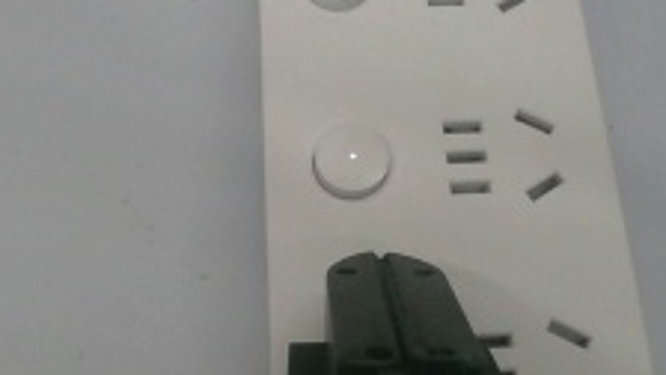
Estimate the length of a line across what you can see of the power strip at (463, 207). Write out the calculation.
True size ~ 6.8 cm
Endpoints: (269, 214), (617, 203)
Size in pixels = sqrt((617 - 269)**2 + (214 - 203)**2) = 348 px
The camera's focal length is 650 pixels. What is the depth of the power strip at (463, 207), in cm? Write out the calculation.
Distance from the camera = focal length * true size / size in pixels = 650 * 6.8 / 348 = 12.7 cm
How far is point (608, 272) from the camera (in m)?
0.12
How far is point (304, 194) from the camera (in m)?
0.13
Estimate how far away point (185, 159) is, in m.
0.16
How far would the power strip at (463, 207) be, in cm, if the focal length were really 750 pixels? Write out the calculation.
Distance from the camera = focal length * true size / size in pixels = 750 * 6.8 / 348 = 14.7 cm
